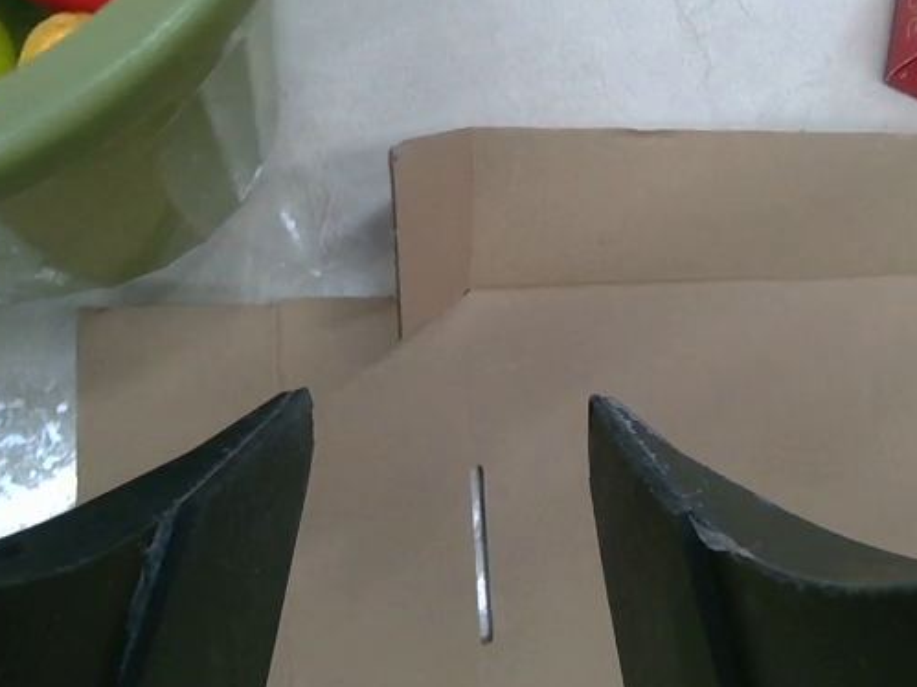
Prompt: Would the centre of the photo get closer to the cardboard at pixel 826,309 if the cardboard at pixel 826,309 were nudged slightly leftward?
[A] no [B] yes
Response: B

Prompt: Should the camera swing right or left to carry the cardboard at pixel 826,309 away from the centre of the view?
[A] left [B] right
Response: A

